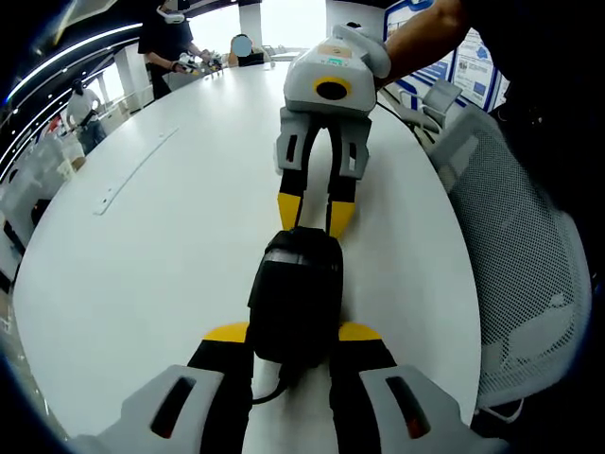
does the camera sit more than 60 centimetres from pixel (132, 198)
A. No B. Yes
A
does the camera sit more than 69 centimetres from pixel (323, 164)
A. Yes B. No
B
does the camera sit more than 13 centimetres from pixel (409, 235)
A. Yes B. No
A
